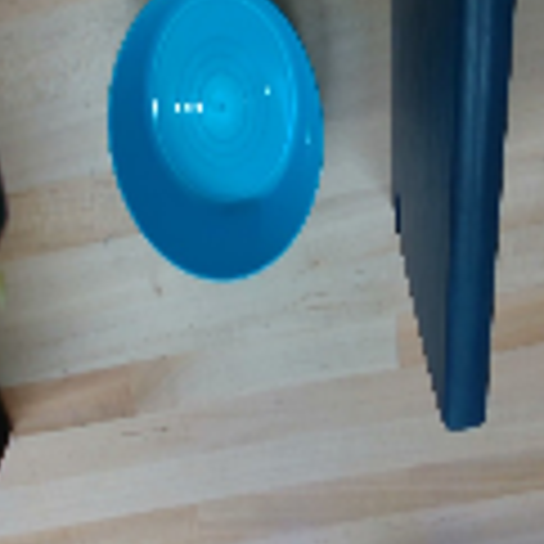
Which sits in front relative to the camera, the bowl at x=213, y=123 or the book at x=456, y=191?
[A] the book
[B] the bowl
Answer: [A] the book
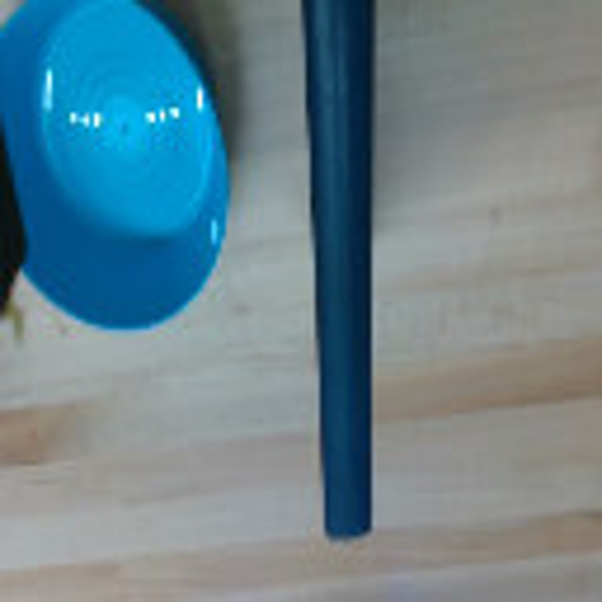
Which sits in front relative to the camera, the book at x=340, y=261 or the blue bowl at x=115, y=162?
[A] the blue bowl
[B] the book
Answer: [B] the book
